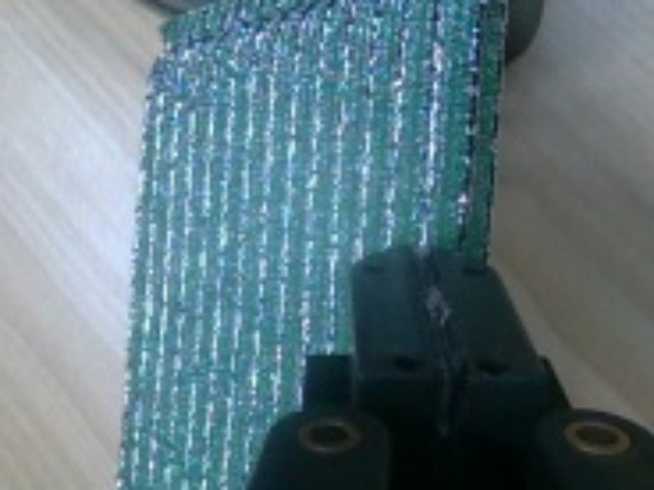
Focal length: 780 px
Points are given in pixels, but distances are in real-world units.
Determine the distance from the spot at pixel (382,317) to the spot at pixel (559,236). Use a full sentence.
distance from the spot at pixel (382,317) to the spot at pixel (559,236) is roughly 12.9 cm
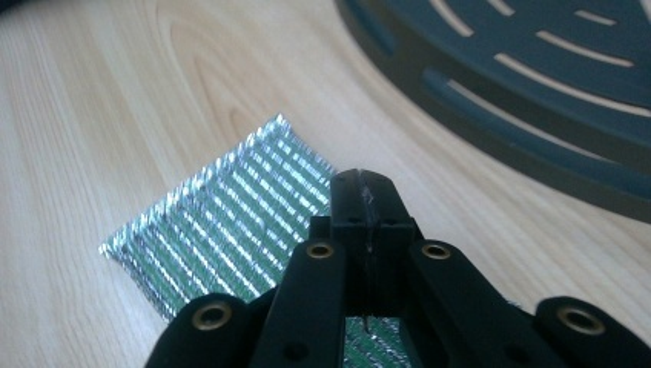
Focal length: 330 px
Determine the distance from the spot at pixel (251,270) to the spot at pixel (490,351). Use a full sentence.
distance from the spot at pixel (251,270) to the spot at pixel (490,351) is roughly 9.3 cm
